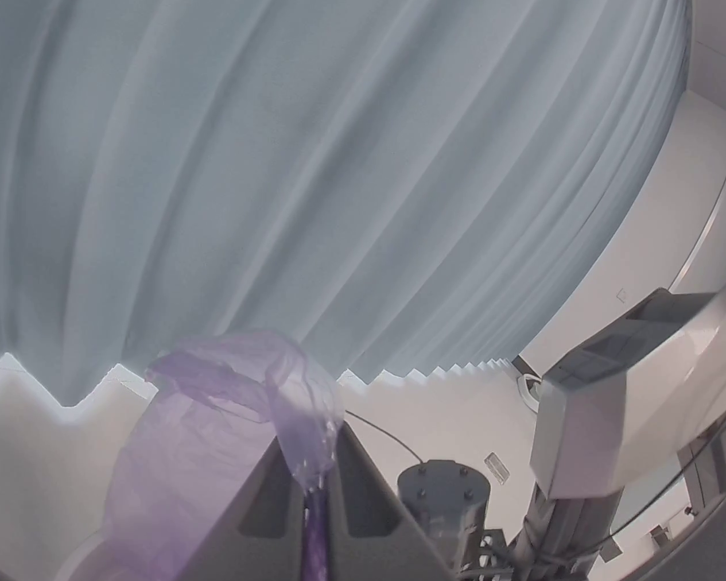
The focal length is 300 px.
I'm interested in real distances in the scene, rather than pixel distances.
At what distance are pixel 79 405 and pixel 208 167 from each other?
463mm

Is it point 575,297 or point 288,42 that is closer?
point 288,42

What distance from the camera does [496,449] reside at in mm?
1060

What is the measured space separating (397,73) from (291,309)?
39.9 centimetres

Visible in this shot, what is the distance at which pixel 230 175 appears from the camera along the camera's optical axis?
0.30m

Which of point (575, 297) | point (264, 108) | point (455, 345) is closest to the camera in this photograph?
point (264, 108)

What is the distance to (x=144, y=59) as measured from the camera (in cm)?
15.3

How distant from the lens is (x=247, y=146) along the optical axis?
28.8 centimetres

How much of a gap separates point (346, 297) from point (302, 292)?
177 millimetres

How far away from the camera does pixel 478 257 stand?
73.8cm

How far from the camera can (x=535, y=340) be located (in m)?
1.94

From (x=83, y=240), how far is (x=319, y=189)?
314 millimetres

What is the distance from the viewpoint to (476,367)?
154.1 centimetres

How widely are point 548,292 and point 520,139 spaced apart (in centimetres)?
112.1

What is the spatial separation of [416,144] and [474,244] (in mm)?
394

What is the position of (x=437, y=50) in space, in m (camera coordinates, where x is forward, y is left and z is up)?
(0.344, -0.119, 0.331)

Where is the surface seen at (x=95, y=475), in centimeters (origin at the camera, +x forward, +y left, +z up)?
(29.7, 38.7, -29.7)

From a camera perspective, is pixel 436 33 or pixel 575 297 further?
pixel 575 297

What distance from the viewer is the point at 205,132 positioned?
0.28 m

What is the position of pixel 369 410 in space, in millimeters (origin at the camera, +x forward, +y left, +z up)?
(838, -25, -346)

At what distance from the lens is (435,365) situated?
1156mm

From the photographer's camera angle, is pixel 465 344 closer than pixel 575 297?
Yes

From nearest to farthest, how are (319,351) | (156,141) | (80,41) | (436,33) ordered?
(80,41)
(156,141)
(436,33)
(319,351)
